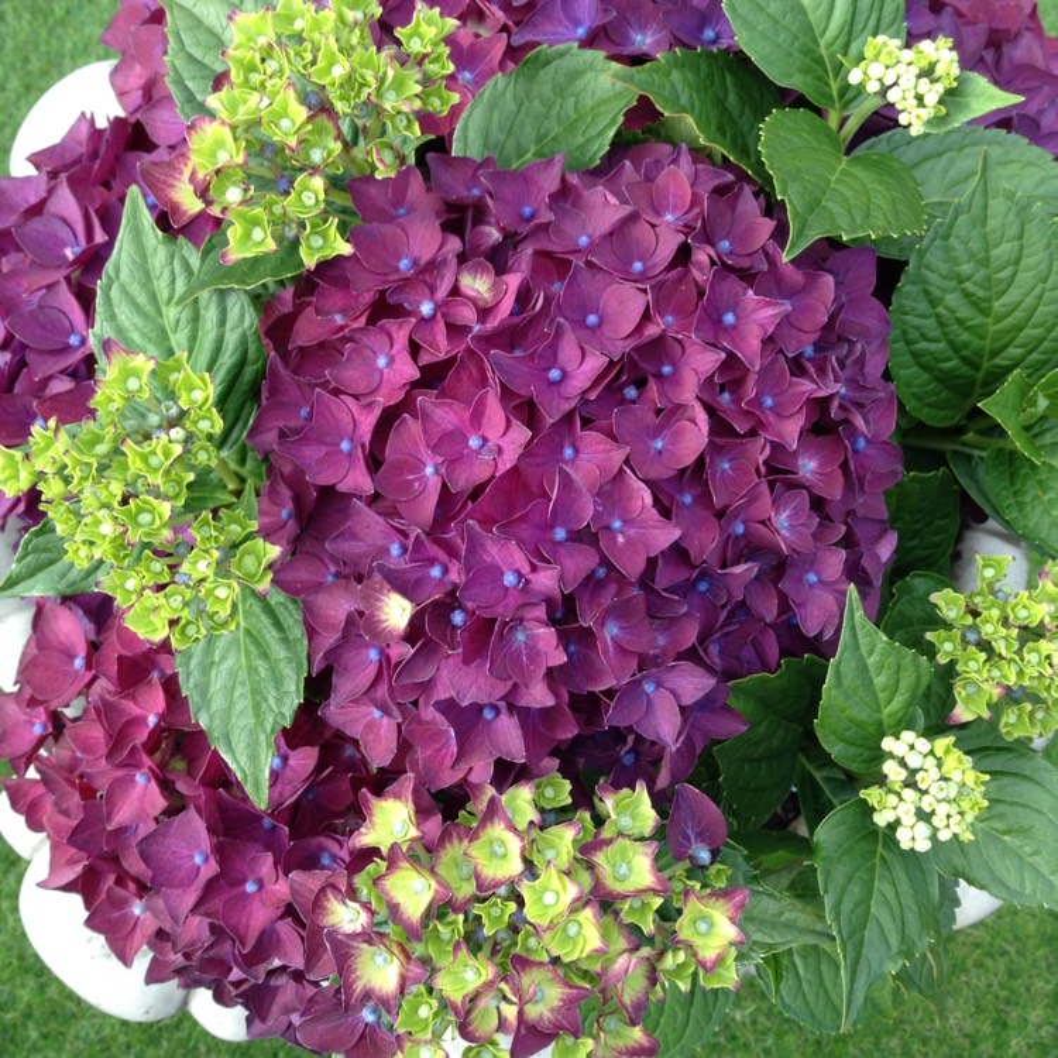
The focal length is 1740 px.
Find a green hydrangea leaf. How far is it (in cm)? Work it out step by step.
Location: (177, 323)
Edge pixels: (117, 236), (256, 411)
Apparent size = sqrt((256 - 117)^2 + (411 - 236)^2) = 223 px
Actual size ≈ 6.2 cm
Depth = focal length * actual size / apparent size = 1740 * 6.2 / 223 = 48.4 cm
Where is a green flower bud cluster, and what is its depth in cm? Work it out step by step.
Location: (927, 792)
Edge pixels: (886, 738), (964, 840)
Apparent size = sqrt((964 - 886)^2 + (840 - 738)^2) = 128 px
Actual size ≈ 3.5 cm
Depth = focal length * actual size / apparent size = 1740 * 3.5 / 128 = 47.6 cm
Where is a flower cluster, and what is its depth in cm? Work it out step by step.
Location: (572, 463)
Edge pixels: (312, 660), (871, 254)
Apparent size = sqrt((871 - 312)^2 + (660 - 254)^2) = 691 px
Actual size ≈ 17.8 cm
Depth = focal length * actual size / apparent size = 1740 * 17.8 / 691 = 44.8 cm
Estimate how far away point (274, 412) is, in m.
0.463
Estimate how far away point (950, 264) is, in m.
0.512
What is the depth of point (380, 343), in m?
0.447
